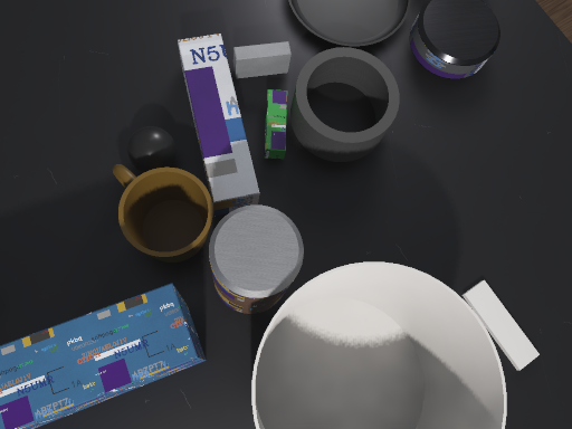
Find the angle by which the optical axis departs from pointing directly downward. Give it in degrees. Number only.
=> 16
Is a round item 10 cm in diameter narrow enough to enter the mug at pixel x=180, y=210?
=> No
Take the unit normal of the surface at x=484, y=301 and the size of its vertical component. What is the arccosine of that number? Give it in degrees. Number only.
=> 0
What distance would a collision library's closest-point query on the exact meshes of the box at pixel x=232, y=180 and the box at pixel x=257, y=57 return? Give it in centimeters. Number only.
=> 1
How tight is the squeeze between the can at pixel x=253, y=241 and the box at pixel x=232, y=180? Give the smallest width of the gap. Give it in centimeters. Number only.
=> 3
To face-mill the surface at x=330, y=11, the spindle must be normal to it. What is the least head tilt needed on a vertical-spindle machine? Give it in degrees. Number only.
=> 0
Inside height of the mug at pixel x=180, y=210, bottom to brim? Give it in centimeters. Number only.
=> 6
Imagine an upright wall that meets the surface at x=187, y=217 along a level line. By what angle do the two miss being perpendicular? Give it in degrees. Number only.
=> 0
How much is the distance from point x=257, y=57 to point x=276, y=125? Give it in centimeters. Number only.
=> 7
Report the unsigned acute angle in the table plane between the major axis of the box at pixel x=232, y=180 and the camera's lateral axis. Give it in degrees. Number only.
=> 76
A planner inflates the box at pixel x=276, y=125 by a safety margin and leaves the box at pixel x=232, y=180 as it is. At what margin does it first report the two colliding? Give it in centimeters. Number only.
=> 2
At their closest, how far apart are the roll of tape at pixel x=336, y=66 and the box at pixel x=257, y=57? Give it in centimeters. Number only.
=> 2
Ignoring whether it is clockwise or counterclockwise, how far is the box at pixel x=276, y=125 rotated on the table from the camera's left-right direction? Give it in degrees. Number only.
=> 88
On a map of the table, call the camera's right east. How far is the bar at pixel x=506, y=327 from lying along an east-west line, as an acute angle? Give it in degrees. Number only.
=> 56
